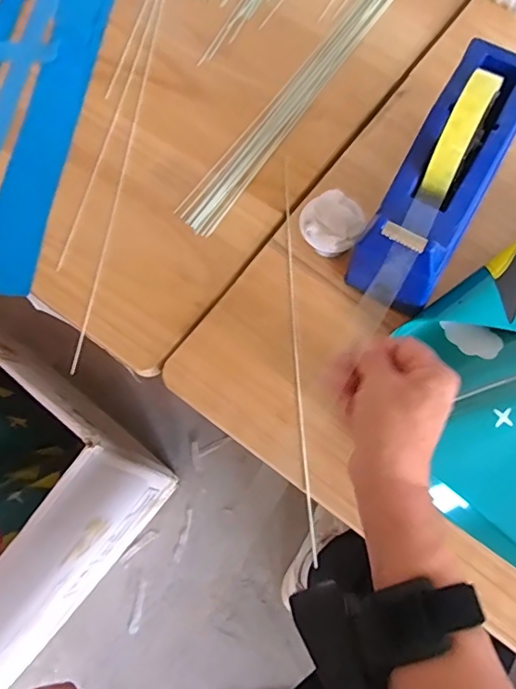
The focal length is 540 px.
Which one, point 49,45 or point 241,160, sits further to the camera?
point 49,45

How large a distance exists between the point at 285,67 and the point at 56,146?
24.0 centimetres

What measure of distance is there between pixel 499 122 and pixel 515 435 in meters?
0.233

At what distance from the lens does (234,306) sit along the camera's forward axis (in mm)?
466

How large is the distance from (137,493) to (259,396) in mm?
410

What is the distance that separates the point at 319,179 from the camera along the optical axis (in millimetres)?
505

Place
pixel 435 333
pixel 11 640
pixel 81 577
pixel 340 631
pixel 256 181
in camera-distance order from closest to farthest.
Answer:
pixel 340 631
pixel 435 333
pixel 256 181
pixel 11 640
pixel 81 577

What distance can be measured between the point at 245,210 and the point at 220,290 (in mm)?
82

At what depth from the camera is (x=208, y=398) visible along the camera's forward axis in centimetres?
44.9

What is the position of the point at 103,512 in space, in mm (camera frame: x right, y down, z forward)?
(-194, 211, 690)

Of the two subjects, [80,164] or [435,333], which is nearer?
[435,333]

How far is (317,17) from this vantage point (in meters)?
0.570

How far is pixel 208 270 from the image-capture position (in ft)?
1.583

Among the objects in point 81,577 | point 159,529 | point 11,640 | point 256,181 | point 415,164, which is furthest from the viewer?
point 159,529

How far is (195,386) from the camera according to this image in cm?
45.3

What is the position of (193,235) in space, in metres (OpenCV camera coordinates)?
(-0.058, -0.099, 0.496)

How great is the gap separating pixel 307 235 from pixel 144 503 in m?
0.561

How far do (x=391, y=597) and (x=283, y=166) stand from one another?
38.3cm

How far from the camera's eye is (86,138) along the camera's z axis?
54.1cm

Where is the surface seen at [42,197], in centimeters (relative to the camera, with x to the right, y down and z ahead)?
(-20.1, -13.7, 52.0)

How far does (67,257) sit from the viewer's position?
501 millimetres

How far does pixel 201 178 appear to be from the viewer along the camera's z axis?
1.689 feet

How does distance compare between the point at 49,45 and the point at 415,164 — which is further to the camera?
the point at 49,45
